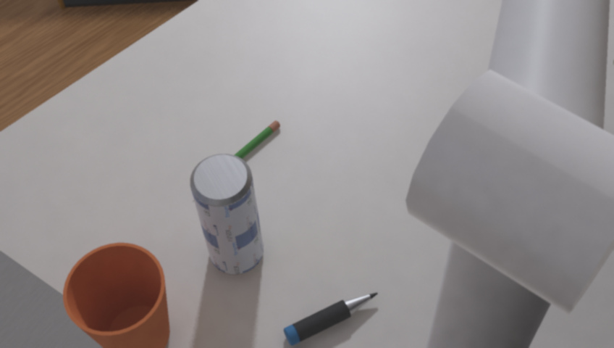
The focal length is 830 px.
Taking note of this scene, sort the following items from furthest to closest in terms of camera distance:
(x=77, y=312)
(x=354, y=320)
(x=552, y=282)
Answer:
(x=354, y=320) > (x=77, y=312) > (x=552, y=282)

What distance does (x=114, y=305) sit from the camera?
0.756 metres

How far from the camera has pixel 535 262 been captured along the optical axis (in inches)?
11.37

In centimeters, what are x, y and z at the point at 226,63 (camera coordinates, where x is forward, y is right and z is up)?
(94.3, -9.1, 12.6)

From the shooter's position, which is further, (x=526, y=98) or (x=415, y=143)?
(x=415, y=143)

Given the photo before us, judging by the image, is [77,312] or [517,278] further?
[77,312]

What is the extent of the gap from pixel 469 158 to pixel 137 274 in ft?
1.625

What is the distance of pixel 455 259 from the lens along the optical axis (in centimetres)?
34.9

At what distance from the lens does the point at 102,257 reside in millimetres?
707

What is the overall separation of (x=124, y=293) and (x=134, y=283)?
1.9 centimetres

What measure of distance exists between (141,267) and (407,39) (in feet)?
1.384

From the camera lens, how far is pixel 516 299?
33.8 cm

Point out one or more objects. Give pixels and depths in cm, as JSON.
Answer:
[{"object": "can", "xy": [228, 212], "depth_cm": 69.6}]

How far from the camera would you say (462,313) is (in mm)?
370

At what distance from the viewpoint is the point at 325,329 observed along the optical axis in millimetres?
754

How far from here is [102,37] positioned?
7.236ft

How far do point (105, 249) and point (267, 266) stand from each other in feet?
0.545

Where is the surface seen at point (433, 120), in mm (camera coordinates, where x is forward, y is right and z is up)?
(889, 136, 57)
